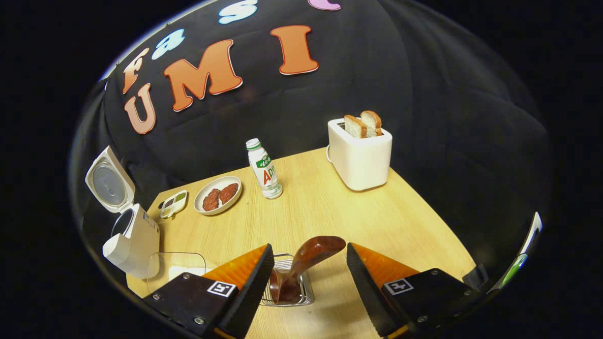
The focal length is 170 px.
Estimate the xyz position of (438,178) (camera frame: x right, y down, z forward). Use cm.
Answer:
(65.9, 3.9, 58.3)

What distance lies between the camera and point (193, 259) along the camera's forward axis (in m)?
0.297

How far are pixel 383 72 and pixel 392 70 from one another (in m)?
0.061

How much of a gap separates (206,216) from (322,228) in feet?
1.270

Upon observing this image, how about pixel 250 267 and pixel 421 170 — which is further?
pixel 421 170

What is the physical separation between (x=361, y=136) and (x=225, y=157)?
2.123 feet

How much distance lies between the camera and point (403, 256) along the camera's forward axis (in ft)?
0.705

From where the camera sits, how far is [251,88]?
0.567 m

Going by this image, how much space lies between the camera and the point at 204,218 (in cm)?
44.7

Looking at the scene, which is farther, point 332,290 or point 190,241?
point 190,241

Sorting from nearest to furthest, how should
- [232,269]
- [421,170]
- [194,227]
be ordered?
[232,269], [194,227], [421,170]

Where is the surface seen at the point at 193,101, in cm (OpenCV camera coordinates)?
(-47.7, -34.1, 54.4)

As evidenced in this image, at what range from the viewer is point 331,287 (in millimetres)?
202

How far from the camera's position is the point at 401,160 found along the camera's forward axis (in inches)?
31.86

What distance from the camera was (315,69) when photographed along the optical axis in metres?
0.548

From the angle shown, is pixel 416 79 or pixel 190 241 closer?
pixel 190 241

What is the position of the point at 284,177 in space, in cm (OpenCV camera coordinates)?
(-5.8, 3.0, 55.8)

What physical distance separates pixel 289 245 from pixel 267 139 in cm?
54.2

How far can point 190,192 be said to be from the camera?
63.2 centimetres

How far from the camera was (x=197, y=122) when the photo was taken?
1.998ft

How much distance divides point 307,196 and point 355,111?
506 mm

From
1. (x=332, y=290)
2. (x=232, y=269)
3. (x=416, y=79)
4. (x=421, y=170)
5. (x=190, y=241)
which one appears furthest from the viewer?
(x=421, y=170)

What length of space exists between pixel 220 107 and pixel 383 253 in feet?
2.550
